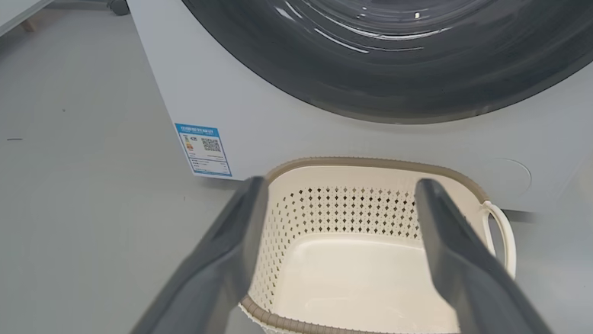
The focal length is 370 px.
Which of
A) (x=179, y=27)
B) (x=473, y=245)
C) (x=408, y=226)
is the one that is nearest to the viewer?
(x=473, y=245)

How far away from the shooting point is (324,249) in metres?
0.557

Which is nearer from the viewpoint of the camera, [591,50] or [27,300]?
[591,50]

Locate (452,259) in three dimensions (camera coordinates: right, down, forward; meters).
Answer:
(0.032, 0.019, 0.074)

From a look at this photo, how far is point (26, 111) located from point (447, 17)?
87.2 cm

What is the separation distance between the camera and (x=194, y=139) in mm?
587

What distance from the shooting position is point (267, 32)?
39.4 cm

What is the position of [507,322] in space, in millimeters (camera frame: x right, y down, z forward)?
(35, 26, 58)

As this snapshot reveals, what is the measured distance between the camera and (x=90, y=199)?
66.5 centimetres

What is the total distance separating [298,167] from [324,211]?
0.090 m

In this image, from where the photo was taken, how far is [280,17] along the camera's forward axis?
0.389 metres

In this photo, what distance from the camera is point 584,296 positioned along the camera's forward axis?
0.470 meters

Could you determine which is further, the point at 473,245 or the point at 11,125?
the point at 11,125

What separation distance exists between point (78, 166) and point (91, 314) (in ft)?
1.006

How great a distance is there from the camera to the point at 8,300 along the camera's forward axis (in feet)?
1.785

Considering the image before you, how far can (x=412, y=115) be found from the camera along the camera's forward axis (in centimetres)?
41.0

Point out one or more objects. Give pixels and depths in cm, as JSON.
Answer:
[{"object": "basket", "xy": [363, 272], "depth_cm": 52.6}, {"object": "washing machine door", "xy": [286, 49], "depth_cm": 40.1}, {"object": "blue label", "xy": [203, 149], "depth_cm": 60.0}]

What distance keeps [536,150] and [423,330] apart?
0.906 ft
